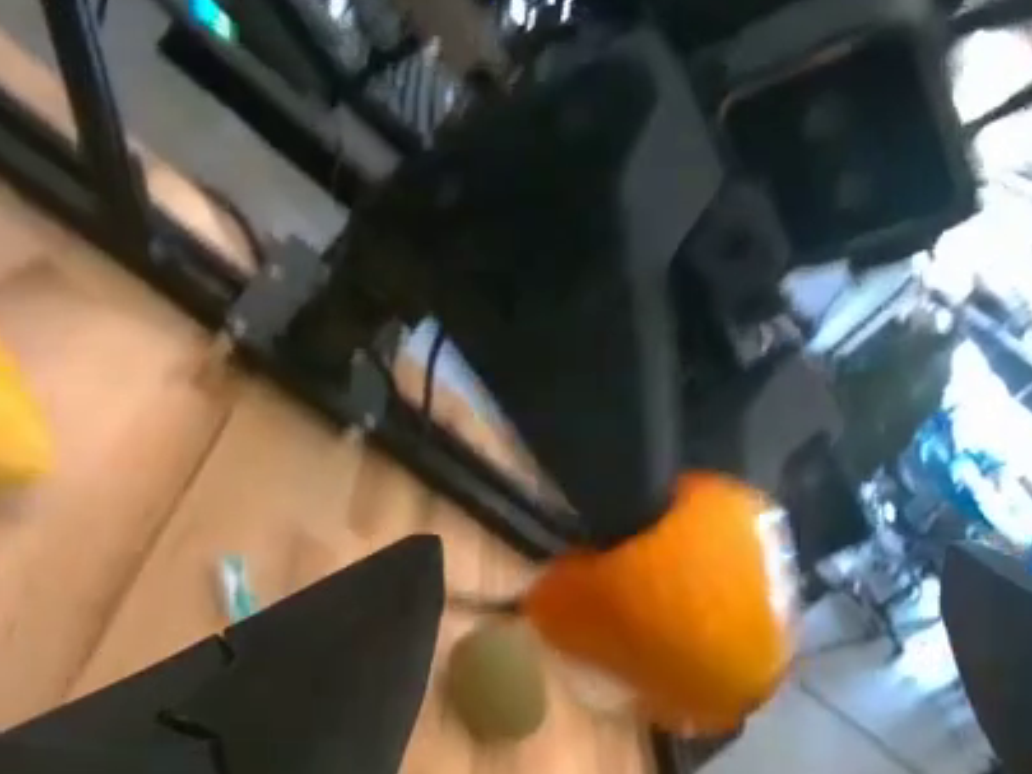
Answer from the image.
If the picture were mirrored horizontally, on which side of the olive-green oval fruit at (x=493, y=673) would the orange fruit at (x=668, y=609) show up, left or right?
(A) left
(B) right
(A) left
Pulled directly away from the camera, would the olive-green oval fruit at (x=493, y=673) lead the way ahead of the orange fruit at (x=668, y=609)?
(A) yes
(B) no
(A) yes
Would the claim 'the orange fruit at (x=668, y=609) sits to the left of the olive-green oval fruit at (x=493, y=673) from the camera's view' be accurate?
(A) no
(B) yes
(A) no
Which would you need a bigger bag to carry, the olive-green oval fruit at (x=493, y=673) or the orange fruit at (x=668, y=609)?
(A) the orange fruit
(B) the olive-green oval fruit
(B) the olive-green oval fruit
